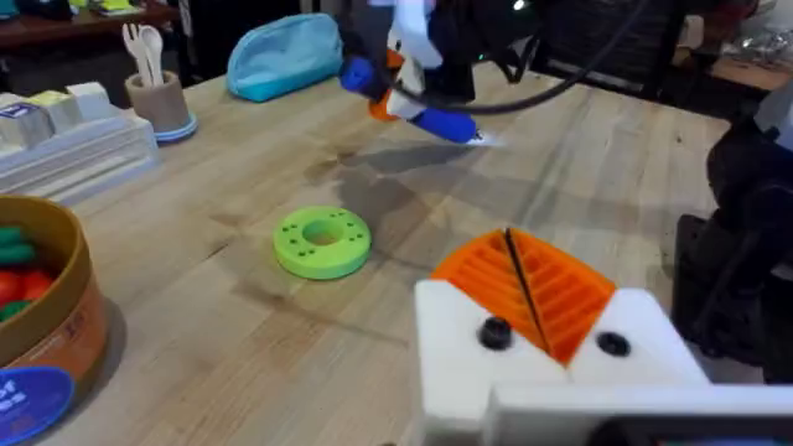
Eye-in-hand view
The lime-green disc at (320,236) has a width of 85 millimeters.
Between the round bucket and the pen cup, the one closer to the camera is the round bucket.
The 3D distance between the round bucket at (53,335) and the lime-green disc at (320,236) comes to 226 millimeters.
